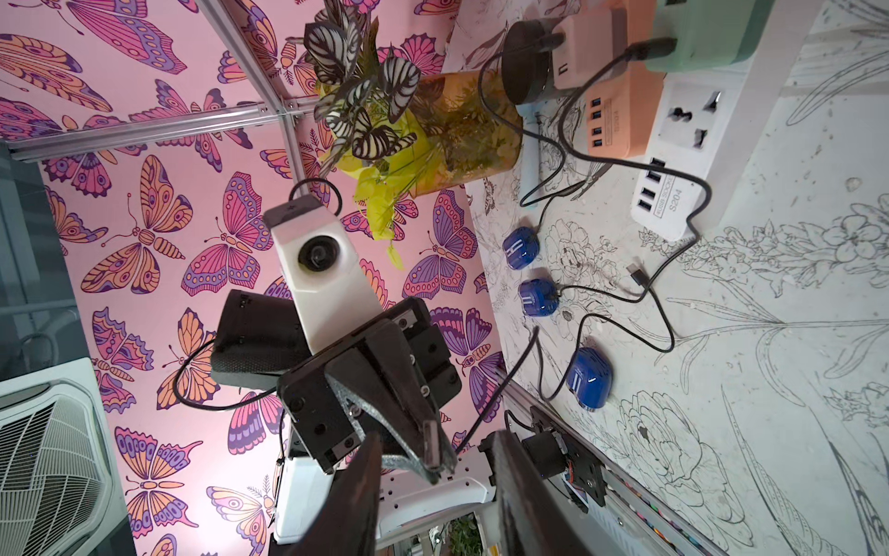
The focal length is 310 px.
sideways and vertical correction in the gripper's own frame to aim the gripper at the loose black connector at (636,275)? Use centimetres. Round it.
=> 20 centimetres to the right, 5 centimetres down
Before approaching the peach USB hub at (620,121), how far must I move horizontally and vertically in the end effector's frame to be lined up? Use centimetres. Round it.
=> 14 centimetres to the right, 8 centimetres up
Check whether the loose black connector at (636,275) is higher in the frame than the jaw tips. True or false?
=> true
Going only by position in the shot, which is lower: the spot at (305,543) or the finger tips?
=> the spot at (305,543)
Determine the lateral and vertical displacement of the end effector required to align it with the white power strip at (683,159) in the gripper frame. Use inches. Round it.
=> 6 inches to the right, 2 inches up
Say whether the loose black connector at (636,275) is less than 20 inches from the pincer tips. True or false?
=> true
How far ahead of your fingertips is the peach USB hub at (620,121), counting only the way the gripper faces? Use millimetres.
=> 212 millimetres
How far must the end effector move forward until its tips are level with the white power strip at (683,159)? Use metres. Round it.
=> 0.16 metres
